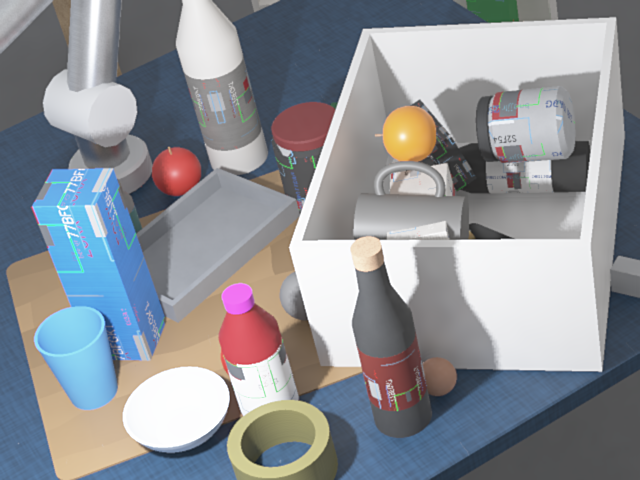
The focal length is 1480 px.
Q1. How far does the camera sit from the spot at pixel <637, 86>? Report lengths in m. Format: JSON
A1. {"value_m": 3.37}

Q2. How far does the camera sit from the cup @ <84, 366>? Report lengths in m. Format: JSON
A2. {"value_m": 1.57}

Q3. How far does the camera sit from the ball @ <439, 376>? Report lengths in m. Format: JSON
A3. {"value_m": 1.51}

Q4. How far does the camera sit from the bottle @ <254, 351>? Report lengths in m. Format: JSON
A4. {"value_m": 1.47}

